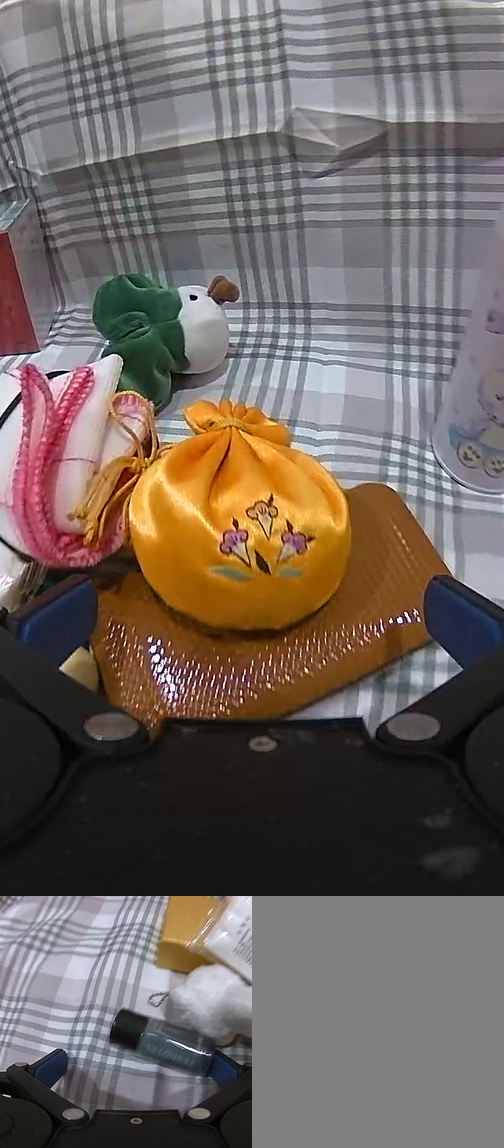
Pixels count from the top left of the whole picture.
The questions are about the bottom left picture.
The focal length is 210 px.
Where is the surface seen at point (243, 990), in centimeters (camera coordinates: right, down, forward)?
(6.5, -1.6, 10.3)

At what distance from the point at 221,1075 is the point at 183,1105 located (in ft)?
0.12

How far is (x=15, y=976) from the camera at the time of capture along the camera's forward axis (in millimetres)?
179

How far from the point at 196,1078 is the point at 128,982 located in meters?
0.09

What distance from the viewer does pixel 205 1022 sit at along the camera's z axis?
12.9cm

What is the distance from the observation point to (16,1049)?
160 mm

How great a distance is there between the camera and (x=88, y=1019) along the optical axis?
0.16 meters

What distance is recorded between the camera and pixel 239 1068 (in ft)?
0.31

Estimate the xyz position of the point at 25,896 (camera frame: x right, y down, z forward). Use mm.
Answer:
(-145, -170, 235)

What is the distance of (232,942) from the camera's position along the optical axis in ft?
0.40

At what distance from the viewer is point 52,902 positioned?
0.22 m

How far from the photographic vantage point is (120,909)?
0.22 metres

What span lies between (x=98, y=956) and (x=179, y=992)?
0.296 feet

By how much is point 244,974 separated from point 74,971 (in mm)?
139

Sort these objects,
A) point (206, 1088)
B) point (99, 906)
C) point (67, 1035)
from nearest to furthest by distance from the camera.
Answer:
point (206, 1088)
point (67, 1035)
point (99, 906)

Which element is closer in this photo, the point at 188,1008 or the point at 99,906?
the point at 188,1008

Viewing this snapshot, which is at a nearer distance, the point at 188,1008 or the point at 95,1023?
the point at 188,1008
